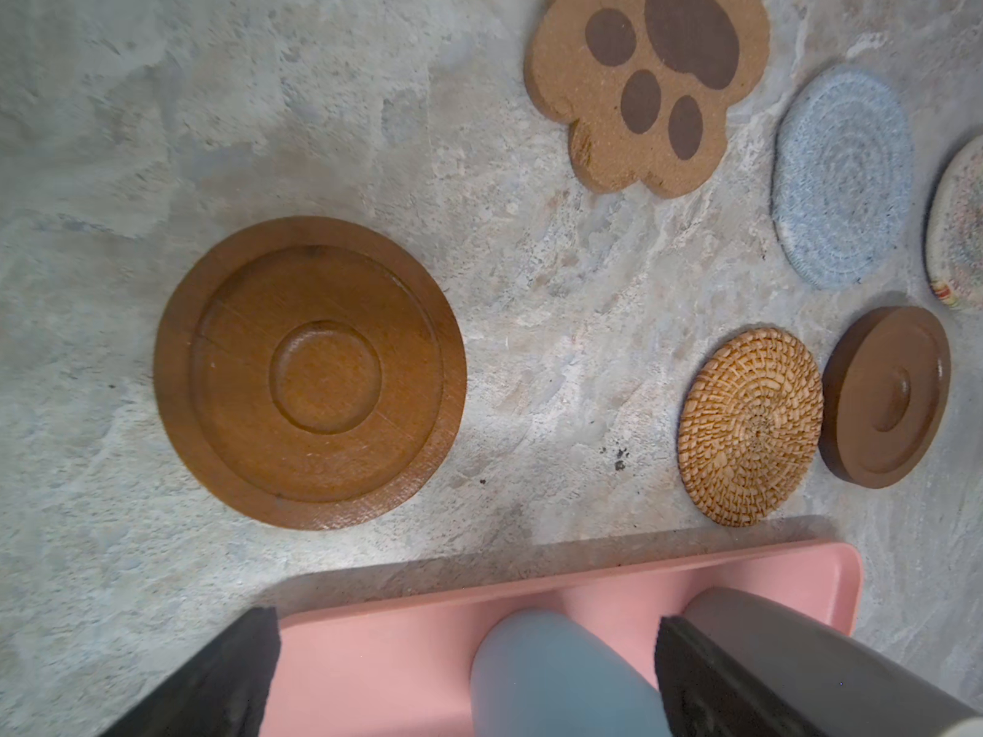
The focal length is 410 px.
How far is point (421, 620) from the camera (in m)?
0.192
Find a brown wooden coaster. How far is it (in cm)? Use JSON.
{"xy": [636, 70], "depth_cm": 18.0}
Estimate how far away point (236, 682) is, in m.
0.075
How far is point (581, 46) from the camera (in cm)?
16.9
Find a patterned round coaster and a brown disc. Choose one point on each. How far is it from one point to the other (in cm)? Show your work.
Patterned round coaster: pixel (845, 142), depth ~ 22.9 cm
Brown disc: pixel (313, 362), depth ~ 15.9 cm
Difference across the image ~ 29.4 cm
Depth difference = 22.9 - 15.9 = 7.0 cm
Total distance = sqrt(difference across the image**2 + depth difference**2) = sqrt(29.4**2 + 7.0**2) = 30.2 cm
